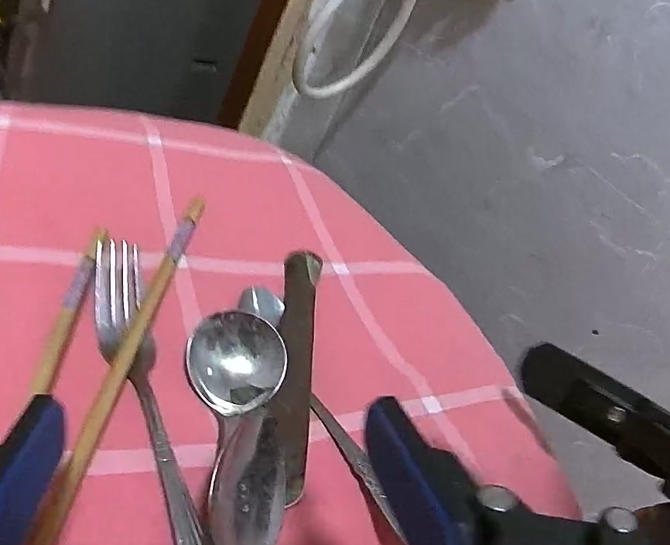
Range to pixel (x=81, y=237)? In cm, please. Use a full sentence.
The camera is separated from pixel (x=81, y=237) by 21.3 cm.
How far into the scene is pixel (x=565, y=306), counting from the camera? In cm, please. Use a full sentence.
The camera's distance to pixel (x=565, y=306) comes out to 58.4 cm.
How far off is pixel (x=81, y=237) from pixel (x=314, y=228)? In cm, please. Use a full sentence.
Measured point to point, pixel (x=314, y=228) and pixel (x=81, y=237) are 15.0 cm apart.
